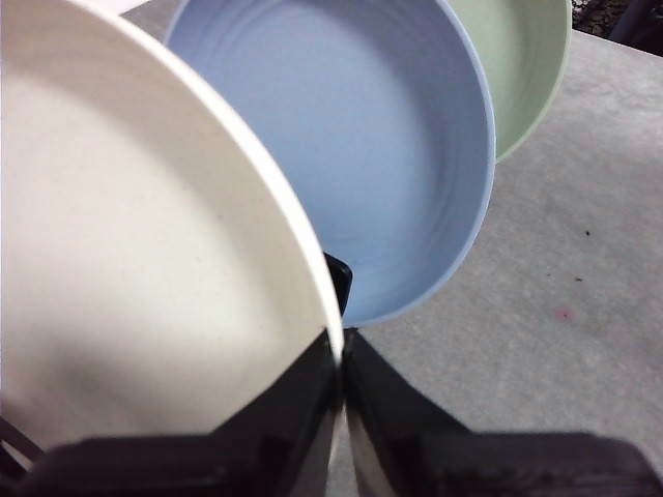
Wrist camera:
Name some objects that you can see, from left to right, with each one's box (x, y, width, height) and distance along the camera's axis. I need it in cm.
1. blue bowl: [167, 0, 328, 326], 24.0 cm
2. green bowl: [449, 0, 123, 162], 32.0 cm

